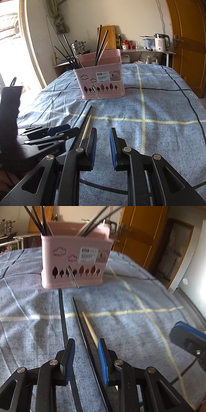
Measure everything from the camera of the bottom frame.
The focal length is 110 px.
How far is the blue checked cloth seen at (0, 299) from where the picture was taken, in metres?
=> The depth is 0.139 metres.
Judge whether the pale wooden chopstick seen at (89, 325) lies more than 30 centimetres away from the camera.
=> no
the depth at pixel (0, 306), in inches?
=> Approximately 5.1 inches.
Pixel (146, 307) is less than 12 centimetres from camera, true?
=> no
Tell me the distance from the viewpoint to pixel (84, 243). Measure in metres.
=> Somewhere near 0.174 metres.
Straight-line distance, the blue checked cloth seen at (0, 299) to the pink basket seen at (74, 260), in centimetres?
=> Around 17.0 centimetres, point to point.
